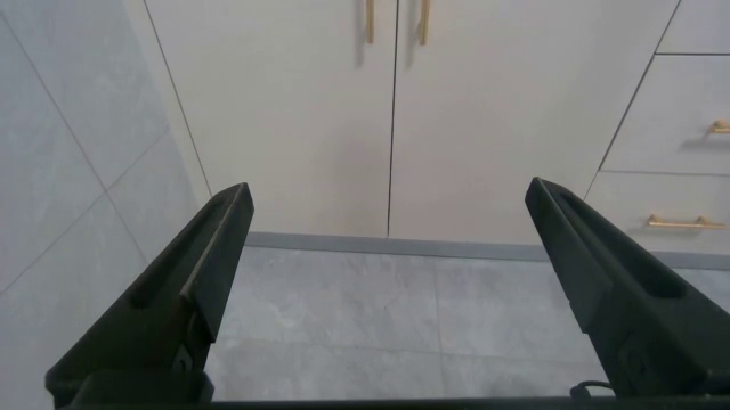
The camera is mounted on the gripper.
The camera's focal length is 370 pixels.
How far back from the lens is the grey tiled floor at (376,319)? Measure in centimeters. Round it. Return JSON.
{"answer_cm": 87}
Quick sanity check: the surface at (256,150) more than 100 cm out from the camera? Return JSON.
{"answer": false}
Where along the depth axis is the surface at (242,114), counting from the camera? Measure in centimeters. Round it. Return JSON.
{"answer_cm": 70}
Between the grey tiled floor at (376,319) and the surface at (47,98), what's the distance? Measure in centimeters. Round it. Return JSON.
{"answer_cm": 71}
